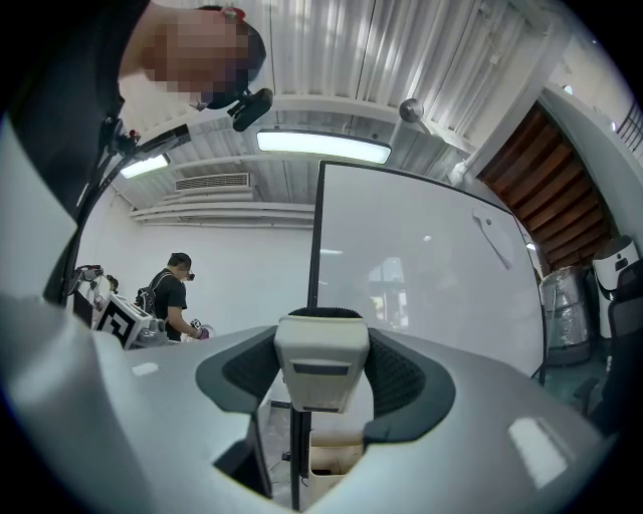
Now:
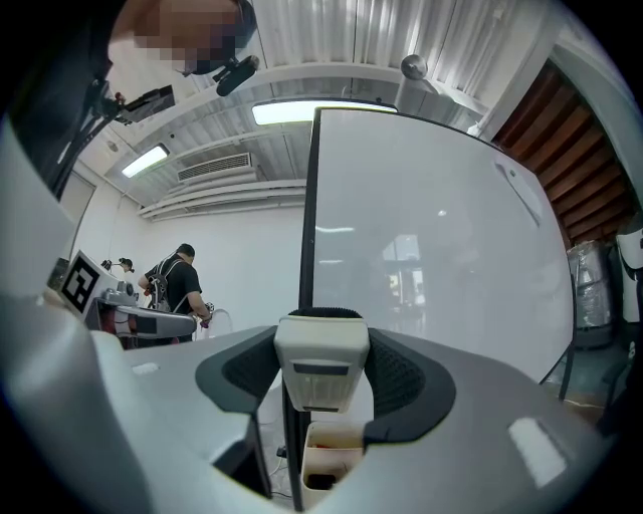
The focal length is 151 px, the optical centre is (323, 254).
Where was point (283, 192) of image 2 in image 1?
[278, 214]
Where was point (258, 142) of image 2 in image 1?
[258, 163]
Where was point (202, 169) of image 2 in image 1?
[200, 182]
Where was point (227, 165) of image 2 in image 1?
[226, 182]
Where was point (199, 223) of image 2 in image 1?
[191, 234]
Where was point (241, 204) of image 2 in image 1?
[235, 220]
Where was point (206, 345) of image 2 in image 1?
on the gripper
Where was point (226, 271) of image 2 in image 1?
[214, 286]
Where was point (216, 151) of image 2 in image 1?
[216, 166]
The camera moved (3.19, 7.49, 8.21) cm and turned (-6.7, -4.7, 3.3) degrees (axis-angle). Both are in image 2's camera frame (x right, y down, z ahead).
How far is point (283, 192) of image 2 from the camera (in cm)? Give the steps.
In image 1: (278, 214)
Lens distortion: small
Without the rotation = (278, 214) rotated by (6.7, 4.7, -3.3) degrees = (287, 198)
Disparity in y = 198 - 192 = 6 px, too small to triangulate
Estimated depth ~ 206.4 cm
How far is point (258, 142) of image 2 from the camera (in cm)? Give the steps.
In image 1: (258, 163)
Lens distortion: too large to triangulate
Estimated depth ~ 157.3 cm
